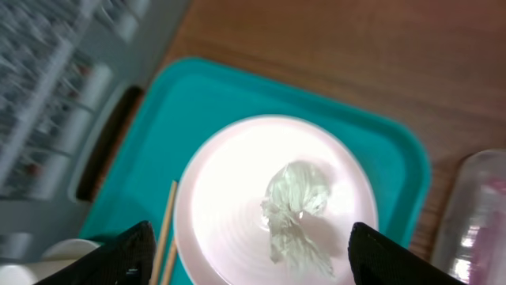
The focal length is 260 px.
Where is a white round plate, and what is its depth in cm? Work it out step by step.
Position in the image: (220, 222)
Endpoints: (176, 200), (374, 200)
Size in the image = 374 - 176 = 198 px
Real size: about 18.4 cm
Distance from the camera = focal length * real size / size in the image = 260 * 18.4 / 198 = 24.2 cm
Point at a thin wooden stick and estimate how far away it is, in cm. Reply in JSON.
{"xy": [166, 225], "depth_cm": 27.5}
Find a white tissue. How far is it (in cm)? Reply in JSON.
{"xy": [297, 188], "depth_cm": 24.4}
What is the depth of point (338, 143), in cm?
22.9
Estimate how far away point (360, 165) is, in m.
0.241
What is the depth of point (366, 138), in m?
0.244
